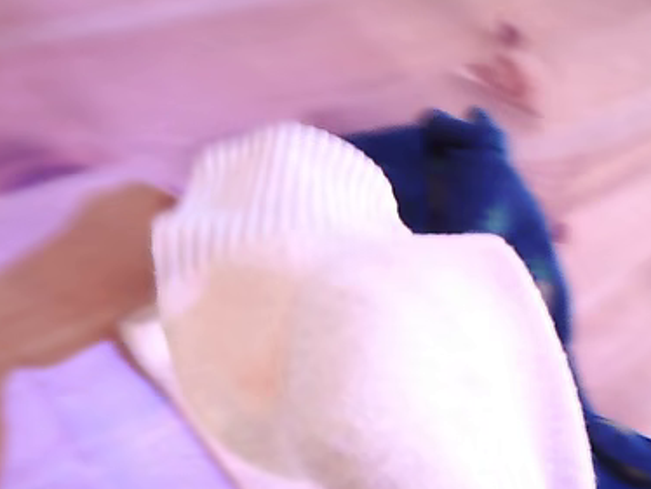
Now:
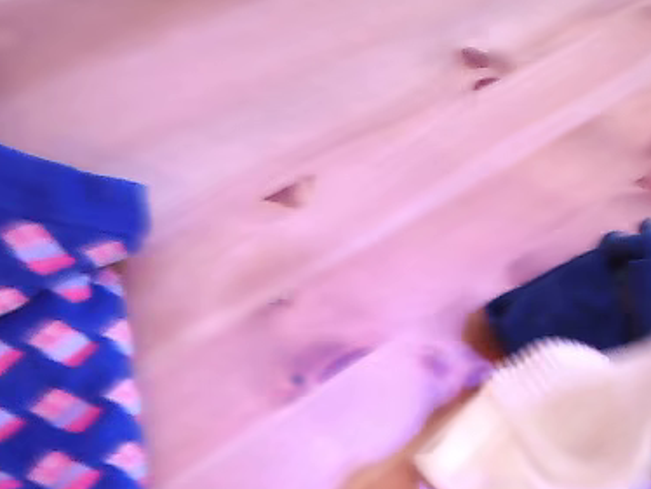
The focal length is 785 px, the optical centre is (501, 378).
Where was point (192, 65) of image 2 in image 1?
out of view
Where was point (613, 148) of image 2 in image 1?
[453, 17]
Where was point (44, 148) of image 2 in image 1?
out of view
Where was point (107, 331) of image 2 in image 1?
out of view
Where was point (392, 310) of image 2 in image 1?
[131, 125]
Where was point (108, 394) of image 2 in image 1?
out of view
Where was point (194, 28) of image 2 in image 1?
out of view
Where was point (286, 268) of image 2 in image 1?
out of view
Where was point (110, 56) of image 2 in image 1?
out of view
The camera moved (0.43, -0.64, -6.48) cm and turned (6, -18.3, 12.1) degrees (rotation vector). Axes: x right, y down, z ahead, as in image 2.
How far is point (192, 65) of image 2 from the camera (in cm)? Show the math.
In image 1: out of view, so can't triangulate
Estimated depth ≈ 39.9 cm
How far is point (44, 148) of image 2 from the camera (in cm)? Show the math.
In image 1: out of view, so can't triangulate
Estimated depth ≈ 36.3 cm
